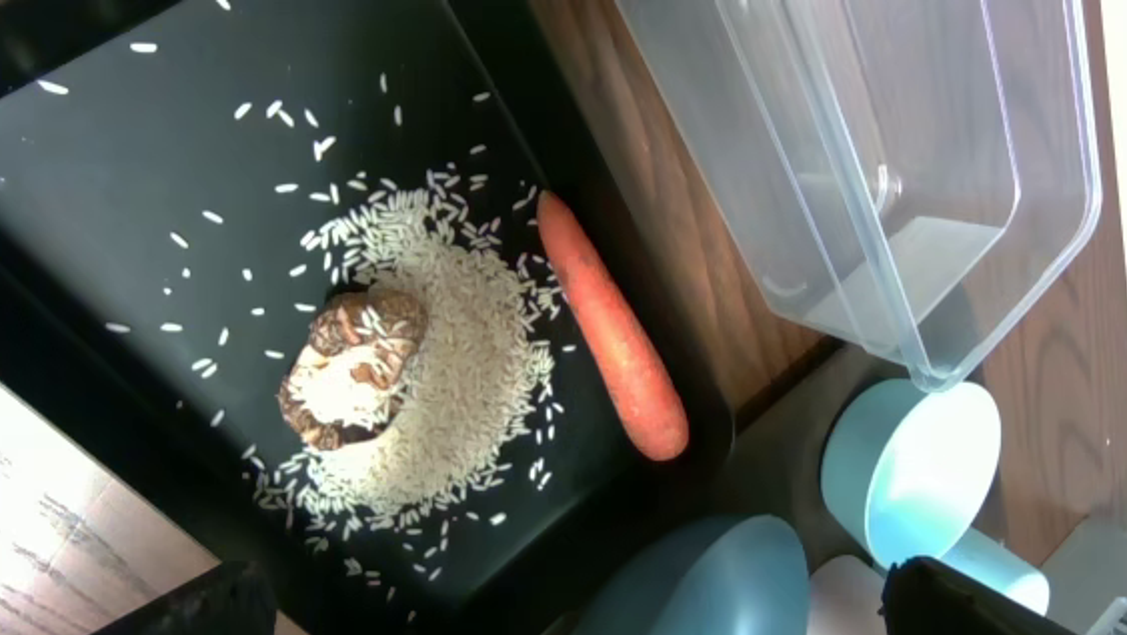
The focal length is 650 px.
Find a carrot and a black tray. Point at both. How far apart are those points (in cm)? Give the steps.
Carrot: at (639, 383), depth ≈ 28.9 cm
Black tray: at (87, 171), depth ≈ 19.8 cm
Offset in the image plane ≈ 19.0 cm
Depth offset = 28.9 - 19.8 = 9.1 cm
Total distance = sqrt(offset in the image plane^2 + depth offset^2) = sqrt(19.0^2 + 9.1^2) = 21.1 cm
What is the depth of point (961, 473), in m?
0.409
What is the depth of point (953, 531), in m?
0.407
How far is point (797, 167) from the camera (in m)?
0.238
